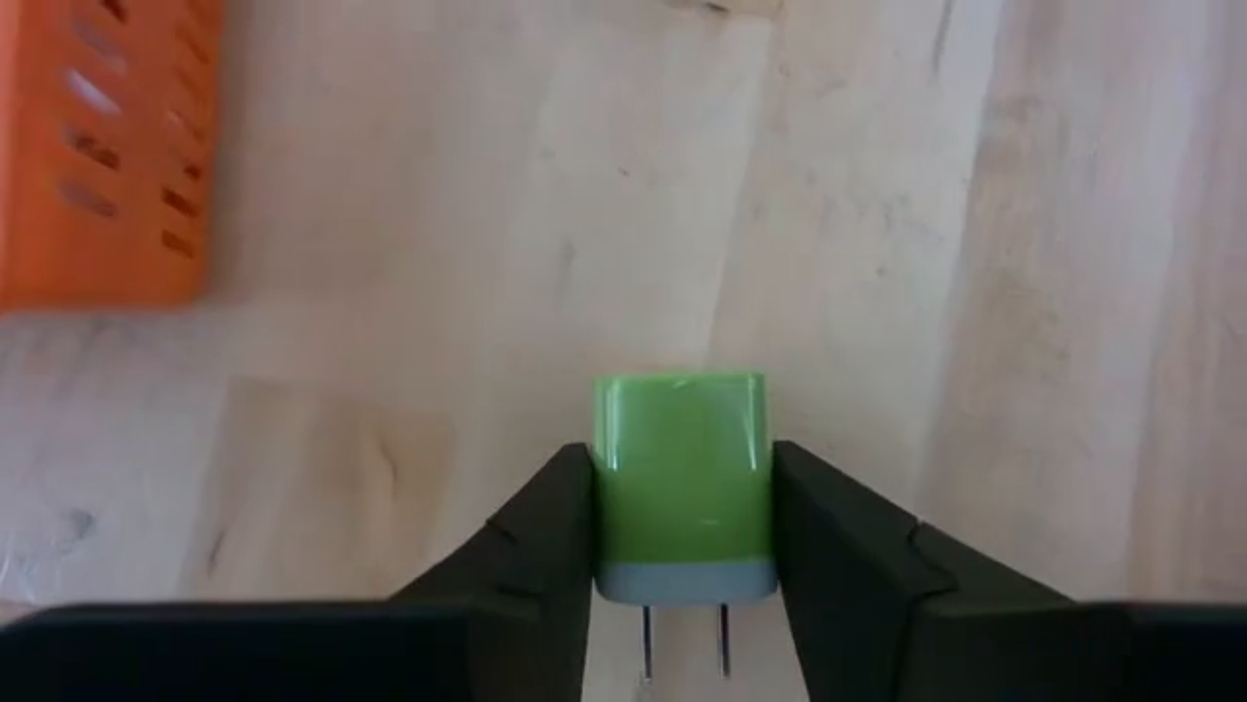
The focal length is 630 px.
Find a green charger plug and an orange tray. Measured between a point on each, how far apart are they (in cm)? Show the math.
Green charger plug: at (682, 439), depth ≈ 8.9 cm
Orange tray: at (106, 59), depth ≈ 9.1 cm
Offset in the image plane ≈ 10.0 cm
Depth offset = 9.1 − 8.9 = 0.2 cm
Distance = √(offset in the image plane² + depth offset²) = √(10.0² + 0.2²) = 10.0 cm
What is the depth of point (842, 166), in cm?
12.3
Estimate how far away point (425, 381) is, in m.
0.117
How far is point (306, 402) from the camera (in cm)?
11.5
